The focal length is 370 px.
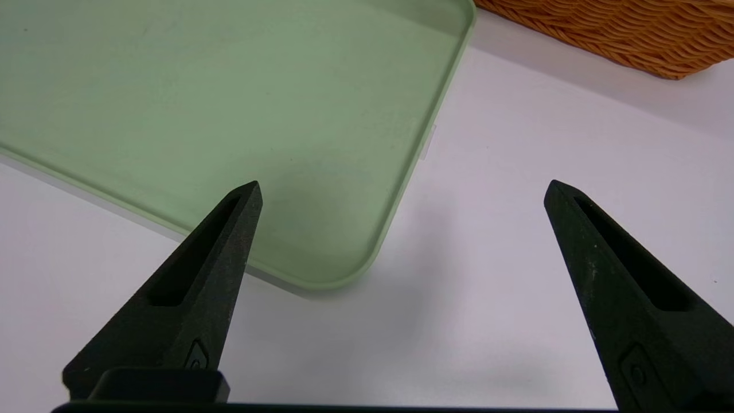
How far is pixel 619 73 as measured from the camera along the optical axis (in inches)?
11.53

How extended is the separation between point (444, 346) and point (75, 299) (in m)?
0.198

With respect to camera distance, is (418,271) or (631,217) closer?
(418,271)

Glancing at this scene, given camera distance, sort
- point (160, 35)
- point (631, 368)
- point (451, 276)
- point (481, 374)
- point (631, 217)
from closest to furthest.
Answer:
point (631, 368), point (481, 374), point (451, 276), point (631, 217), point (160, 35)

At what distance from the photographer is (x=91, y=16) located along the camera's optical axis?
271 mm

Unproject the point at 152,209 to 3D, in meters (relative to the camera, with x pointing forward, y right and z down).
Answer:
(0.217, -0.128, 0.000)

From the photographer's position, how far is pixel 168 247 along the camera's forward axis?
211 mm

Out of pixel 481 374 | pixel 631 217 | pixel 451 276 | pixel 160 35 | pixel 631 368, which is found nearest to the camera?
pixel 631 368

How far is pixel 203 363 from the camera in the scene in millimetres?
75

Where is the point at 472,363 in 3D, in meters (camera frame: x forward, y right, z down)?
(0.198, 0.055, 0.082)

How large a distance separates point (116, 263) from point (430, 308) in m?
0.176

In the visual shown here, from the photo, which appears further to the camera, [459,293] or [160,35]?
[160,35]

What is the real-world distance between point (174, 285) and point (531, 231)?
0.686 feet

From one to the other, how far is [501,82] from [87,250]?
292mm

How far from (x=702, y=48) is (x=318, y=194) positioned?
0.281 metres

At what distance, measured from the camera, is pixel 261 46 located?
0.272m

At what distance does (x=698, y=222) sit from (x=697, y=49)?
0.120 meters

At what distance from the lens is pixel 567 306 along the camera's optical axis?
21.4cm

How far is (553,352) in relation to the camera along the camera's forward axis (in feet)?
0.666

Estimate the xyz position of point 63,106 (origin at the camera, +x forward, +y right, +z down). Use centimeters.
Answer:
(24.0, -19.9, -6.7)

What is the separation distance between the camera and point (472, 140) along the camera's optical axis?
25.6 centimetres

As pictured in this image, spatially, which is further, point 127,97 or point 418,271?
point 127,97

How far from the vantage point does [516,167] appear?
0.250 m
